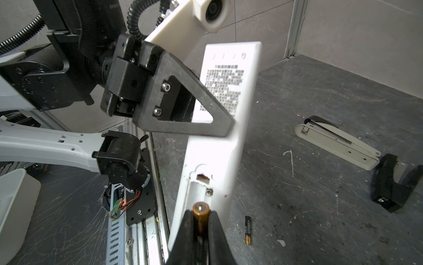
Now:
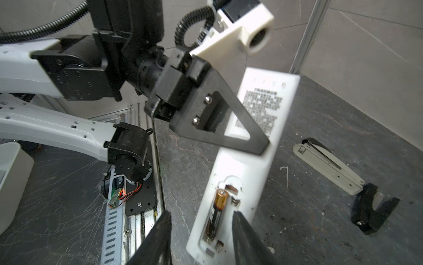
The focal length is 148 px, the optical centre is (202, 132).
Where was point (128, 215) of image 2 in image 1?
[129, 224]
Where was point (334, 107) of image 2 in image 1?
[337, 80]
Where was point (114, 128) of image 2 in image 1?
[103, 138]
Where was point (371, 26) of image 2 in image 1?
out of view
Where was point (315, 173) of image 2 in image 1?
[323, 152]
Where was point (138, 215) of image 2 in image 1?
[139, 223]
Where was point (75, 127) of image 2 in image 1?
[62, 141]
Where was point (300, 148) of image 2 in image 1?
[303, 128]
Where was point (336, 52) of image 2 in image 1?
[330, 22]
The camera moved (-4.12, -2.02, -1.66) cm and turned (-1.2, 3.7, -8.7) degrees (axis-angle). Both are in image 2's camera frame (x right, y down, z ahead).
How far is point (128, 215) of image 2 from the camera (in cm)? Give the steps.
In image 1: (129, 224)
Lens distortion: small, but non-square pixels can throw off triangulation
Depth ~ 34.0 cm
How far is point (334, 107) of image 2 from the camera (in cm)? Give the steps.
In image 1: (337, 80)
Lens distortion: small
Corrected for the turn = (337, 80) rotated by (1.2, -3.7, 8.7) degrees = (327, 99)
Shift in y = 99 - 107 = -8 px, too small to triangulate
Depth ~ 54.2 cm
